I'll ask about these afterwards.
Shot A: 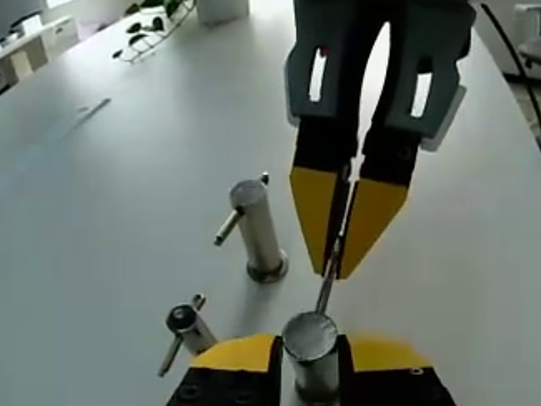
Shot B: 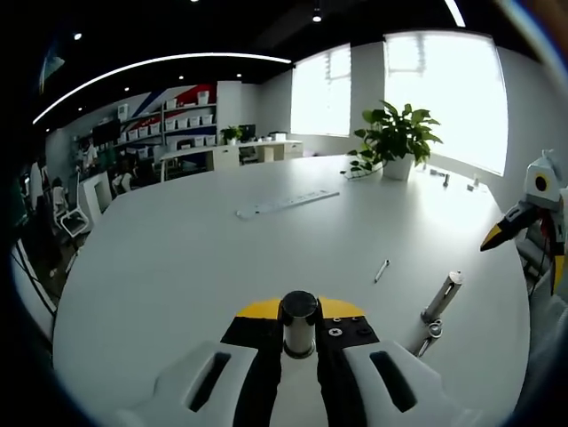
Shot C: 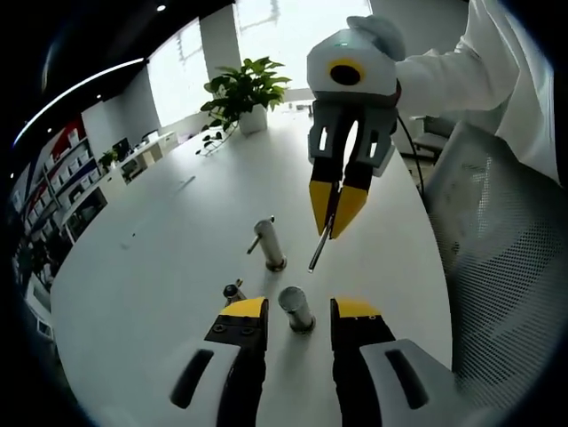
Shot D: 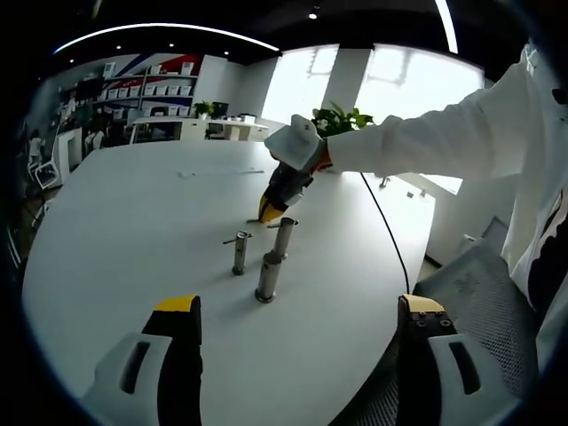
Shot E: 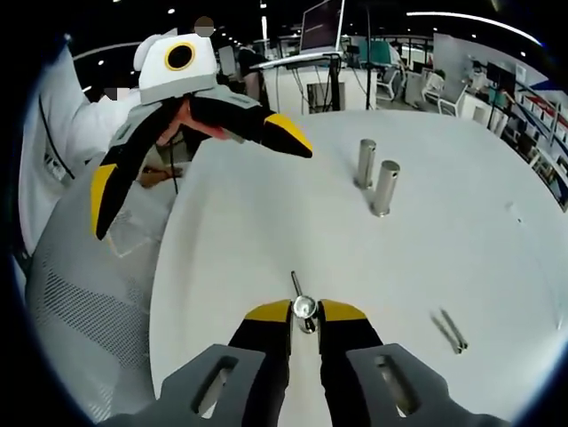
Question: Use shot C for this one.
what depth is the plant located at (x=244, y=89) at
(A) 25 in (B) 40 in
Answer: A

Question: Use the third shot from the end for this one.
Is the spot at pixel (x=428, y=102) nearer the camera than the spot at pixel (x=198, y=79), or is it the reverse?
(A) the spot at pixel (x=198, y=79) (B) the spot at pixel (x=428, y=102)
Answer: B

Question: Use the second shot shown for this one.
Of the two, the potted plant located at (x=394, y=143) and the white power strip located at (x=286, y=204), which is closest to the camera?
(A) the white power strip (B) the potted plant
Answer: A

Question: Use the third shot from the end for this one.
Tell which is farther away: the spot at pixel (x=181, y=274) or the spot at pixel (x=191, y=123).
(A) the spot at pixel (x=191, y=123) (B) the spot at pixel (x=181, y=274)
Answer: A

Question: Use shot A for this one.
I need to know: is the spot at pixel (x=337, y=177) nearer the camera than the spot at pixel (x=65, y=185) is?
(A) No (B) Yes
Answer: B

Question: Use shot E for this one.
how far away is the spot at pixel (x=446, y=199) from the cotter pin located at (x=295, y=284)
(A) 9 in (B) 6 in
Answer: A

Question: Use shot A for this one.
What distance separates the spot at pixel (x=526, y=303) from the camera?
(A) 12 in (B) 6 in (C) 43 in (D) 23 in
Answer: B

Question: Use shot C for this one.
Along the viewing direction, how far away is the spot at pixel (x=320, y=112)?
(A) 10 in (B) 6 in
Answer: B

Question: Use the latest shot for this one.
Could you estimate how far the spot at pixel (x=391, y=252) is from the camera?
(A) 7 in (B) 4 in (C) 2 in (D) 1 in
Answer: A

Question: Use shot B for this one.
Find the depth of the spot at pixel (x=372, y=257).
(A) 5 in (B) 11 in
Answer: B

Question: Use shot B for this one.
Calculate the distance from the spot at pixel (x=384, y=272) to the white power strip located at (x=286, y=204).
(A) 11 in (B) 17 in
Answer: A

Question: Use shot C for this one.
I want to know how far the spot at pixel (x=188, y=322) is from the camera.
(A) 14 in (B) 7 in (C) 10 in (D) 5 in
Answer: B

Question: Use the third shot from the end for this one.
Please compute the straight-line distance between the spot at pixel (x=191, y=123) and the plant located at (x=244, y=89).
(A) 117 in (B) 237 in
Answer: A

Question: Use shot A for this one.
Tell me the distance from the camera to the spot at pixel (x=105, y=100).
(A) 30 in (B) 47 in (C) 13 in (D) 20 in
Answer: D

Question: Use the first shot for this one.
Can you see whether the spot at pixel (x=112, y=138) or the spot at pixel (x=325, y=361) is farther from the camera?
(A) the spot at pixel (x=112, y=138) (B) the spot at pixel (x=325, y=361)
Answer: A

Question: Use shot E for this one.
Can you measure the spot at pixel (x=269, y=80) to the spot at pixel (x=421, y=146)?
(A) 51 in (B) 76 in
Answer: B

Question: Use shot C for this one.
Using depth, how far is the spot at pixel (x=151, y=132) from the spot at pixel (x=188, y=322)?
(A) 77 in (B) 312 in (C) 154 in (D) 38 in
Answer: C

